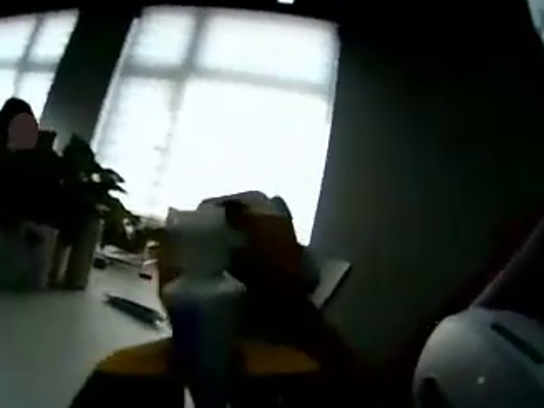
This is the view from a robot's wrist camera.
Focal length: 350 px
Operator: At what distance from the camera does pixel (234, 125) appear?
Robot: roughly 261.6 centimetres
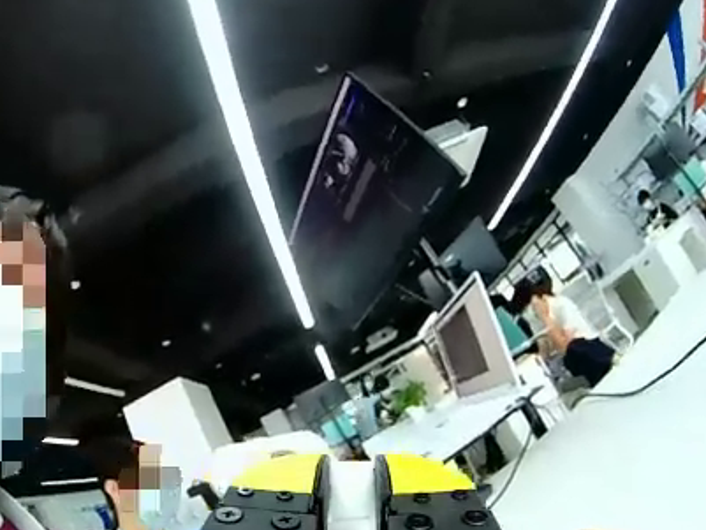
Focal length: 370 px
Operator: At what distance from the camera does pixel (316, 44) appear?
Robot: roughly 225.0 centimetres
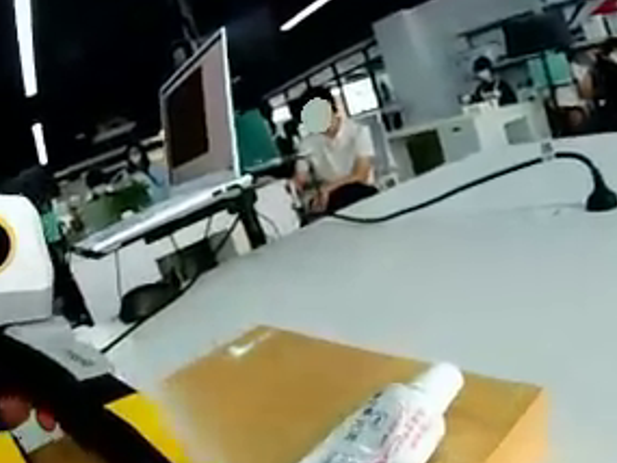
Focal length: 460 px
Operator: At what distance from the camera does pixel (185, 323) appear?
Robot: roughly 49.0 centimetres
